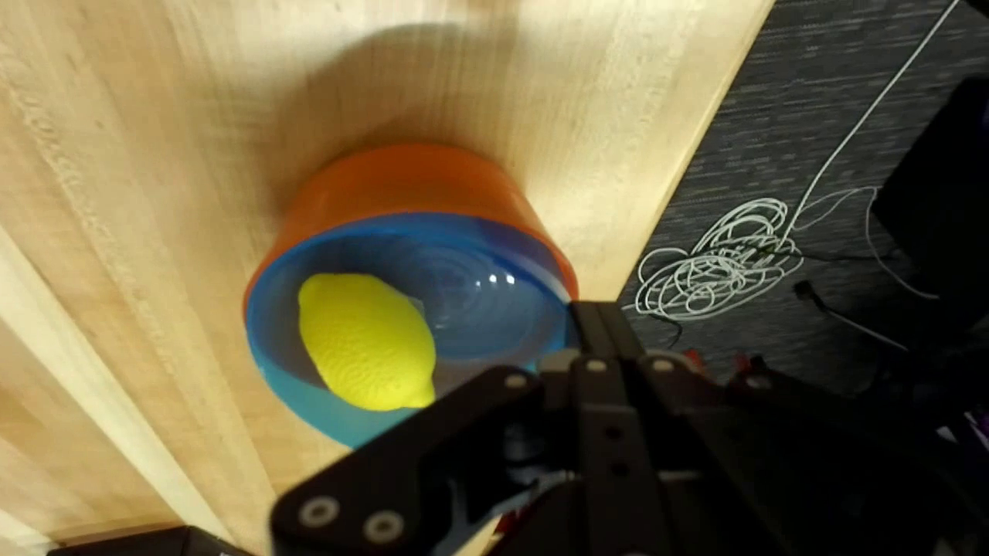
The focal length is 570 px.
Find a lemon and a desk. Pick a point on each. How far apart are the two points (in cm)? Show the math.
Lemon: pixel (368, 340), depth ~ 18.3 cm
Desk: pixel (115, 154), depth ~ 19.3 cm
Gap in the image plane ~ 10.8 cm
Depth gap = 19.3 - 18.3 = 1.0 cm
Total distance = sqrt(gap in the image plane**2 + depth gap**2) = sqrt(10.8**2 + 1.0**2) = 10.8 cm
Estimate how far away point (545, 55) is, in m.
0.183
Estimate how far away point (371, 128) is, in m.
0.197
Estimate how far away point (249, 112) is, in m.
0.187
